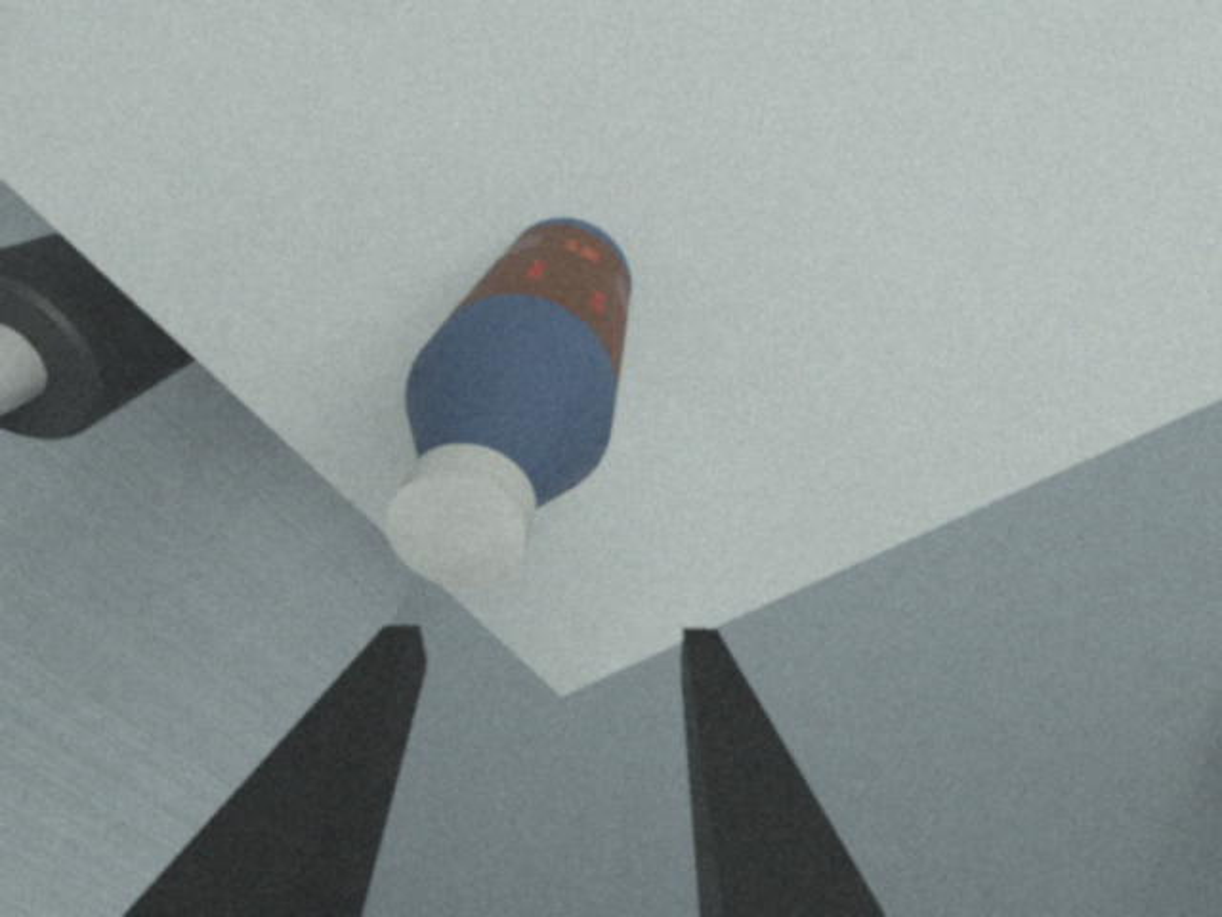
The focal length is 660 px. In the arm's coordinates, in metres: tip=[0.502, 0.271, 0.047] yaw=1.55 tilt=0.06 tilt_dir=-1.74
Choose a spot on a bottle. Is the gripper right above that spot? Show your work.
Bottle: at (512, 402)
Going straight down, the gripper lands at: (599, 400)
Gap right in the image ≈ -0.018 m
Gap up in the image ≈ 0.009 m
Image right, in the arm's axes = (cos(yaw), sin(yaw)) = (cos(1.55), sin(1.55)) = (0.021, 1.000)
Image up, in the arm's axes = (-sin(yaw), cos(yaw)) = (-1.000, 0.021)
Move = gap right × image right + gap up × image up = -0.018 × (0.021, 1.000) + 0.009 × (-1.000, 0.021) = (-0.009, -0.018) m
New position = tip + move = (0.502, 0.271) + (-0.009, -0.018) = (0.493, 0.253) m
Distance to move = √((-0.009)² + (-0.018)²) = 0.02012 m
Lined up (within 0.02 m)? 0.02012 ≥ 0.02, so no
